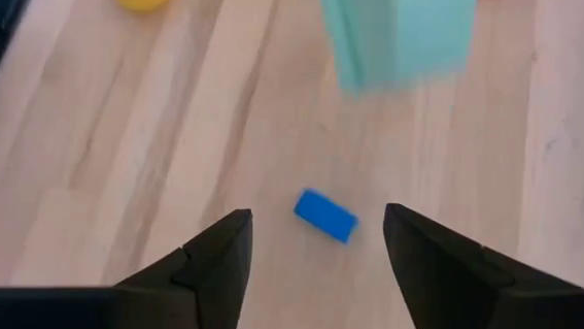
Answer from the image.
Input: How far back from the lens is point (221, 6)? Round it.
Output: approx. 11 inches
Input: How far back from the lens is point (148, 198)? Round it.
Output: approx. 9 inches
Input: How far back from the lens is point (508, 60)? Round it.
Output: approx. 9 inches
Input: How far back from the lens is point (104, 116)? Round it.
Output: approx. 10 inches
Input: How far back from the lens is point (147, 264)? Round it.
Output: approx. 9 inches
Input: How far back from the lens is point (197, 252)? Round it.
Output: approx. 3 inches
